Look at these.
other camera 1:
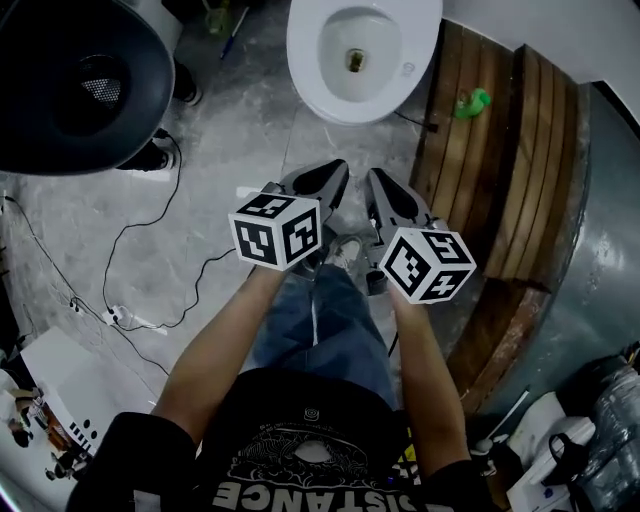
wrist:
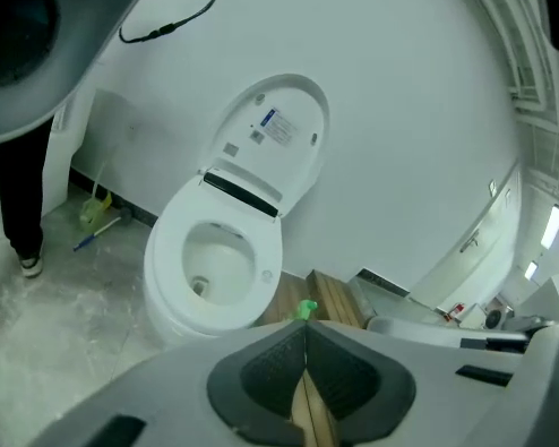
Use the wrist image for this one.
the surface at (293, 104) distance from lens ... 24.8 in
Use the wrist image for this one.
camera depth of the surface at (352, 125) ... 28.1 in
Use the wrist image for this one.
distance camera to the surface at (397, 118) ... 27.3 in
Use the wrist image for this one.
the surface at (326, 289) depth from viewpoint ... 38.6 in
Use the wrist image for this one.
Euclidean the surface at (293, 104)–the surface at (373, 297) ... 50.8 in
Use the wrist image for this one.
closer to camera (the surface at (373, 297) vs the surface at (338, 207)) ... The surface at (338, 207)
